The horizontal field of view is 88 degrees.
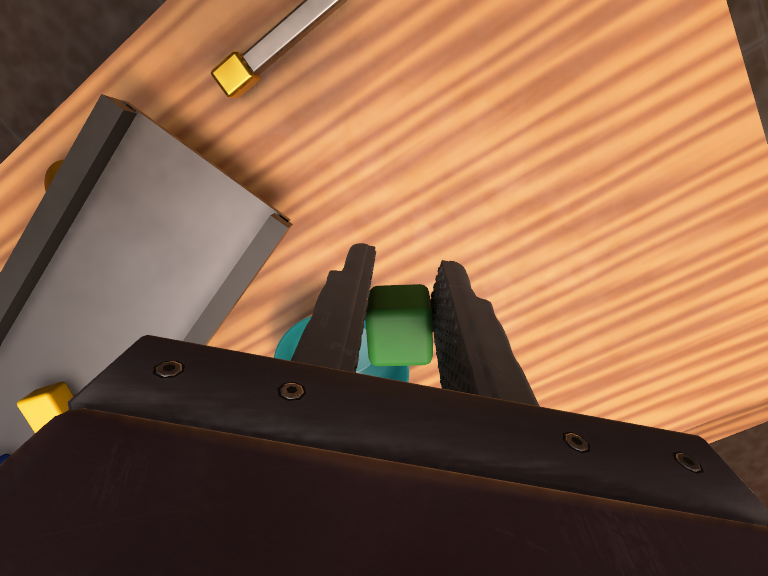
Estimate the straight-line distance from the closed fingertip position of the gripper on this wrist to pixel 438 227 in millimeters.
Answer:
241

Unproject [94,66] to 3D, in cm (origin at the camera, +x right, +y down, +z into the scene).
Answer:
(-78.0, -59.7, 107.5)

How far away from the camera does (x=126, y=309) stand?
0.368 m

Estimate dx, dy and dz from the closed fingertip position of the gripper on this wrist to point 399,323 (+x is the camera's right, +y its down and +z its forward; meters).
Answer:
(-0.003, 0.020, -0.023)

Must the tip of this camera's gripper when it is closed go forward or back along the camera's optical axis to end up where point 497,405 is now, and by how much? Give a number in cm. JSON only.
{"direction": "back", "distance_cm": 11.0}

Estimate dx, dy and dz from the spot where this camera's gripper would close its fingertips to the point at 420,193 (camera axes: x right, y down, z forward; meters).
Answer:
(0.028, -0.090, 0.216)

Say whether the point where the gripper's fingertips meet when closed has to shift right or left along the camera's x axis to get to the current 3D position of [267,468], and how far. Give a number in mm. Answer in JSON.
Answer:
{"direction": "left", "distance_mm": 24}

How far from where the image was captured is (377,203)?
0.407 metres

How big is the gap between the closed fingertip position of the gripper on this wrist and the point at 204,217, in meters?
0.242

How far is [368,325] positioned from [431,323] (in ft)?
0.085

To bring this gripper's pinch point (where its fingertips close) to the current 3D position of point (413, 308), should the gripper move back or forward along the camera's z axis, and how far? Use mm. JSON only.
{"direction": "back", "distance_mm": 23}

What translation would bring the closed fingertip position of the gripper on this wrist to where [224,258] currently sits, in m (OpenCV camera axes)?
(-0.154, -0.021, 0.176)

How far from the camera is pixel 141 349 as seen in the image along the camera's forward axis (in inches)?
2.75

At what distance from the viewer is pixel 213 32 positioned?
0.352 metres

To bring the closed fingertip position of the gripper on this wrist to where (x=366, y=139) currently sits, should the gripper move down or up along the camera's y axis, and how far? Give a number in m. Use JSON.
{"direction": "up", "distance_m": 0.137}

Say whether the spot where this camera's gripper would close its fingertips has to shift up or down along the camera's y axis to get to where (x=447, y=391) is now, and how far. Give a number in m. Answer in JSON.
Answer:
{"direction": "down", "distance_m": 0.025}

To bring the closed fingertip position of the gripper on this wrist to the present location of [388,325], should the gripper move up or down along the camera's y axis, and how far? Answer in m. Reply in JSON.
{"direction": "down", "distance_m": 0.021}

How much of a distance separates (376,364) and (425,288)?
0.040 metres

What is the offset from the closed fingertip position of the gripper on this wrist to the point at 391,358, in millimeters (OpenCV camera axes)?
(-6, 35, -16)

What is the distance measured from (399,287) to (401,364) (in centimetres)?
3.5
